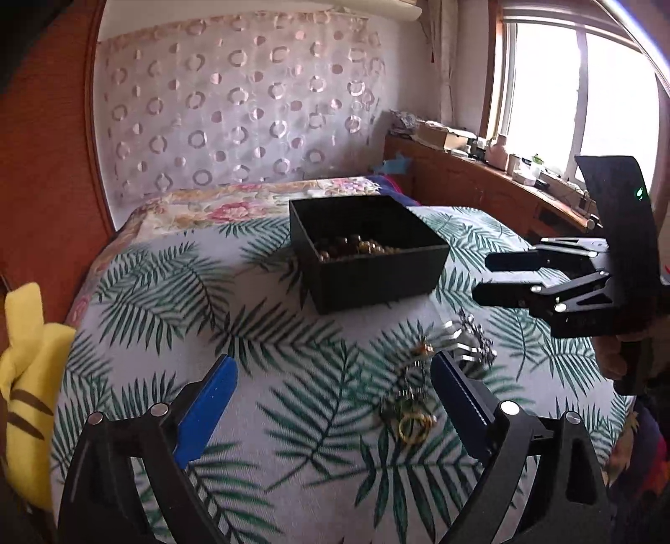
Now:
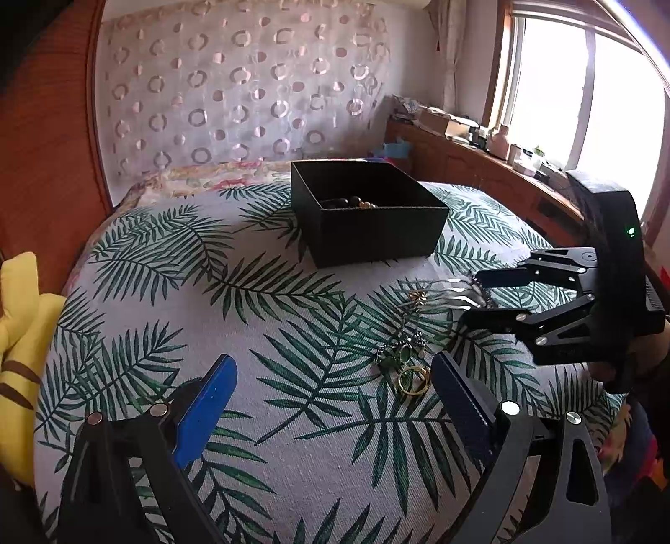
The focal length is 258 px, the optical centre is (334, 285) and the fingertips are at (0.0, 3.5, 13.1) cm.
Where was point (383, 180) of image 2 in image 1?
[382, 217]
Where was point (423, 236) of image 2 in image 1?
[424, 276]
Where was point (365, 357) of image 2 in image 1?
[366, 407]
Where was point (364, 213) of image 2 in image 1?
[363, 262]
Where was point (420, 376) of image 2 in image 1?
[420, 423]
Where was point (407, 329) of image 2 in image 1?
[408, 375]
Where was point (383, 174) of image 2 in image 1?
[382, 210]
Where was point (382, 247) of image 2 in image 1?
[383, 289]
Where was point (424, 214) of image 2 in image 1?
[424, 256]
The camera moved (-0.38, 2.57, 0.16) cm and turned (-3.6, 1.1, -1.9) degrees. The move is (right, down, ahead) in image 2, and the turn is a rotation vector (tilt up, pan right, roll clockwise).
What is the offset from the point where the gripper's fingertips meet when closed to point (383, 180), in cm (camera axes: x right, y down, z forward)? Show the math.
In image 1: (382, 217)
Lens distortion: too large to triangulate
Depth ~ 30.4 cm
Right of the camera ~ 6.2 cm
Down from the camera ~ -13.2 cm
From the fingertips = (right, down, depth) - fingertips = (6.2, -13.2, 30.4) - (0.0, 3.5, 13.1) = (6.2, -16.7, 17.3) cm
If I closed now, would that point be between the fingertips? no
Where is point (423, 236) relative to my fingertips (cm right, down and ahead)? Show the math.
In image 1: (424, 276)
Lens distortion: too large to triangulate
Depth ~ 23.1 cm
Right of the camera ~ 8.4 cm
Down from the camera ~ -4.6 cm
From the fingertips = (right, down, depth) - fingertips = (8.4, -4.6, 23.1) - (0.0, 3.5, 13.1) = (8.4, -8.1, 10.0) cm
If I closed now, would that point be between the fingertips? no
